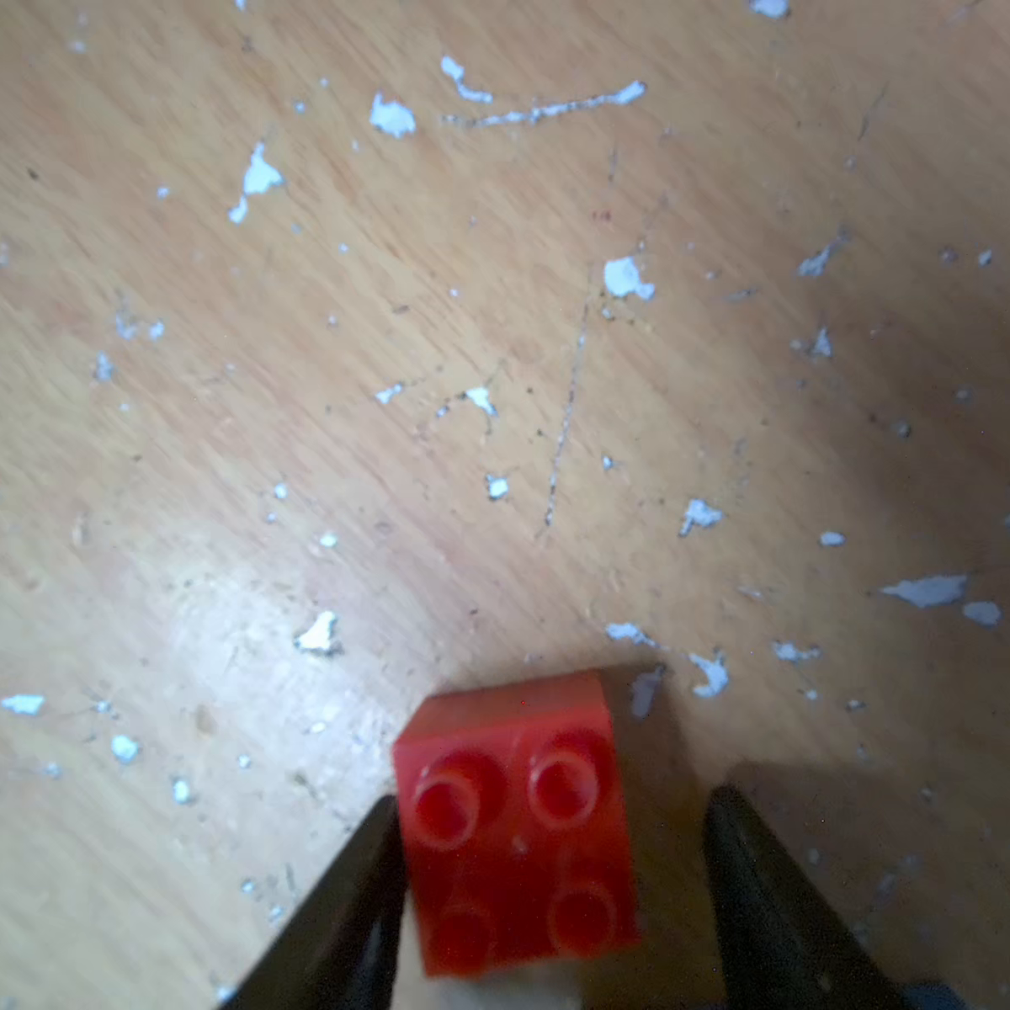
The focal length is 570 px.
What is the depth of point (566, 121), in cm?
10.1
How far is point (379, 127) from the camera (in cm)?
10.1
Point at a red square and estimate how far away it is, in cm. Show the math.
Pixel: (513, 829)
Endpoints: (404, 844), (623, 809)
Apparent span = sqrt((623 - 404)^2 + (844 - 809)^2) = 222 px
Real span: about 3.0 cm
Depth = focal length * real span / apparent span = 570 * 3.0 / 222 = 7.7 cm
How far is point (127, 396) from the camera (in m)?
0.101
